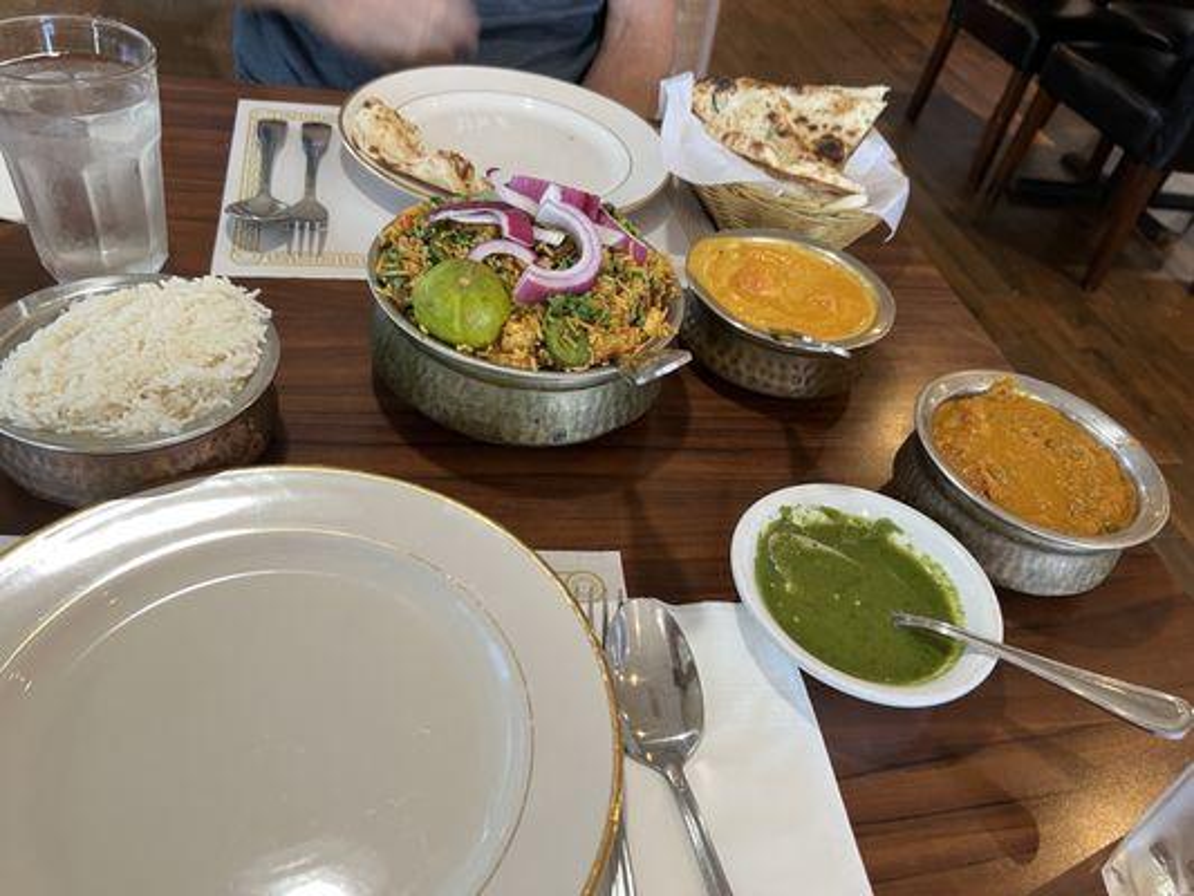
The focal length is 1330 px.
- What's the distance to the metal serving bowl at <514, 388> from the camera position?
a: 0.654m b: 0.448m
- a
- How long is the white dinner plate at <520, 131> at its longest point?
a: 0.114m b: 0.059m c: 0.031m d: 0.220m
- d
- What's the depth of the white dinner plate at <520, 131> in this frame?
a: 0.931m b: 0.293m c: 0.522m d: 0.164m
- a
